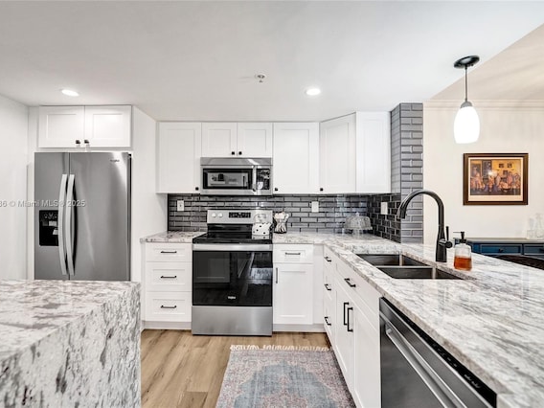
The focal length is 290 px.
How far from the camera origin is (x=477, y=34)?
5.11ft

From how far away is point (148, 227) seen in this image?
2.99 meters

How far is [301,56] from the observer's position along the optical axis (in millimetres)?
1788

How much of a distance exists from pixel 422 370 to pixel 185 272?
2.36m

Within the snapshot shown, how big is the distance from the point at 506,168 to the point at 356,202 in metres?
1.55

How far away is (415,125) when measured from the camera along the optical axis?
103 inches

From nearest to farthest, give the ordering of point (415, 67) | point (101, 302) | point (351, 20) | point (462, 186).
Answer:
point (101, 302)
point (351, 20)
point (415, 67)
point (462, 186)

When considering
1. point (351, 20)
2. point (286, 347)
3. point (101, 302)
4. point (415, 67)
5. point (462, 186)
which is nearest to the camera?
point (101, 302)

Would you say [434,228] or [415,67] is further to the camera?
[434,228]

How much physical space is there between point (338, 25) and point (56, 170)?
2.62 meters

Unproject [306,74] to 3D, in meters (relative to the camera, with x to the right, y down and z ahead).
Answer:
(0.24, -0.92, 2.03)

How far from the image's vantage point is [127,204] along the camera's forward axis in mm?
2597

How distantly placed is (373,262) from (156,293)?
208 centimetres

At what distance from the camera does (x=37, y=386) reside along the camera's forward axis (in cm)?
69

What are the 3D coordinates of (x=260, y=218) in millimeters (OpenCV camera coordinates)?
(-145, 177, 3407)

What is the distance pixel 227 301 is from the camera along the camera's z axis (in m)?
2.79

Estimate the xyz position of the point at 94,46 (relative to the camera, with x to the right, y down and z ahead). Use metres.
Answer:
(-1.05, -0.93, 1.68)

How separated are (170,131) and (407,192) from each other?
99.8 inches

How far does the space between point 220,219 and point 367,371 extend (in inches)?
92.3

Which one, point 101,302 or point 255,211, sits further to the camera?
point 255,211

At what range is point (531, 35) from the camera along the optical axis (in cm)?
182

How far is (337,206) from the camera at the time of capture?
3475mm

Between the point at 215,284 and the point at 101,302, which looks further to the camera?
the point at 215,284
